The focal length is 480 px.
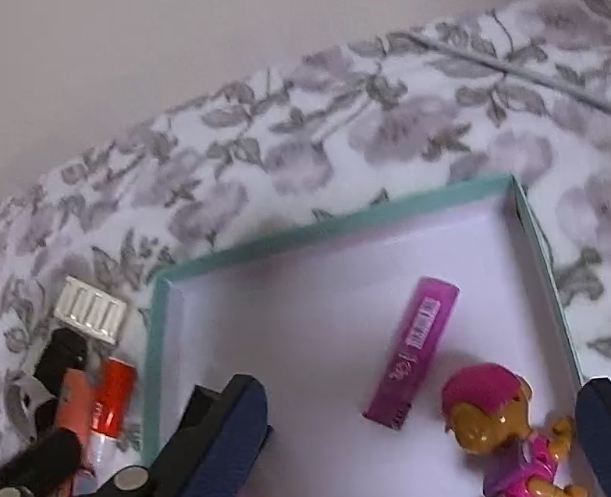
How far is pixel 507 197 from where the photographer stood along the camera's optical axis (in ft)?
0.805

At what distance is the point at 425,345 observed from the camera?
226 millimetres

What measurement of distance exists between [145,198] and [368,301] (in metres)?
0.242

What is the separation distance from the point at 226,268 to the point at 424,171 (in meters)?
0.140

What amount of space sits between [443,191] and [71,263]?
345 mm

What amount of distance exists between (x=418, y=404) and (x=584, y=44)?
0.951 ft

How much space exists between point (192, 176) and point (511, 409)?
1.018 feet

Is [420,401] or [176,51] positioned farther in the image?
[176,51]

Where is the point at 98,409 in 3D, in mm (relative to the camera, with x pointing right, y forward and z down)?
(-145, 293, 105)

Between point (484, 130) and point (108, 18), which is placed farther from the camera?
point (108, 18)

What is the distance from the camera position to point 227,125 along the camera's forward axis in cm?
41.2

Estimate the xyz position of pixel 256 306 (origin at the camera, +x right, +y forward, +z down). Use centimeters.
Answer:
(-3.1, 29.7, 3.6)

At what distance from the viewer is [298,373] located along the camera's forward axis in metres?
0.262

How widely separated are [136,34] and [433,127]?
0.310m

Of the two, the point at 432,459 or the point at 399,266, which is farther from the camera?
the point at 399,266

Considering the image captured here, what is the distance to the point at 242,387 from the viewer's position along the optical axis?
0.105 metres

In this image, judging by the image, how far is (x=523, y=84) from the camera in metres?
0.298

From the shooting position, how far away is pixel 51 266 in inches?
17.14

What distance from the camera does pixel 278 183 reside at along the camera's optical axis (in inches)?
13.63

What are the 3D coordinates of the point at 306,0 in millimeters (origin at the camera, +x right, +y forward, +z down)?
(-9, 394, -221)

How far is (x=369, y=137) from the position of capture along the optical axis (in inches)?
12.95

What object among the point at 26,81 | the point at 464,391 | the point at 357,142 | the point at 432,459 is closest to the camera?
the point at 464,391

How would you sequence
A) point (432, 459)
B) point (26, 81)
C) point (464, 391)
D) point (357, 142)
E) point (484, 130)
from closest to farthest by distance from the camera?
point (464, 391), point (432, 459), point (484, 130), point (357, 142), point (26, 81)
